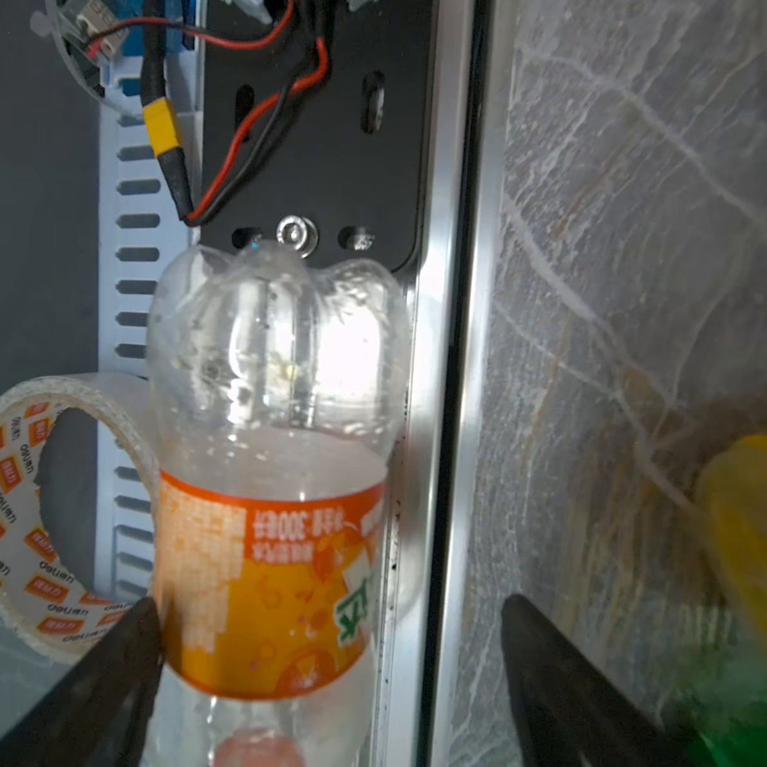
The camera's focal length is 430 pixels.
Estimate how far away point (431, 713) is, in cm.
13.8
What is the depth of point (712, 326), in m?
0.110
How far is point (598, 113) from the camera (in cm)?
11.4
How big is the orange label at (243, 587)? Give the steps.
Physical size ≈ 5.0 cm
Endpoints: (155, 583), (376, 594)
Size in the image = √((376 - 155)² + (594 - 583)²) = 221 px
